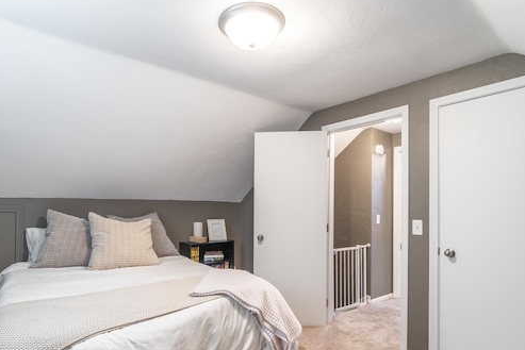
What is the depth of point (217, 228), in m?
4.023
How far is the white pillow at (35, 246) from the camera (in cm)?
279.5
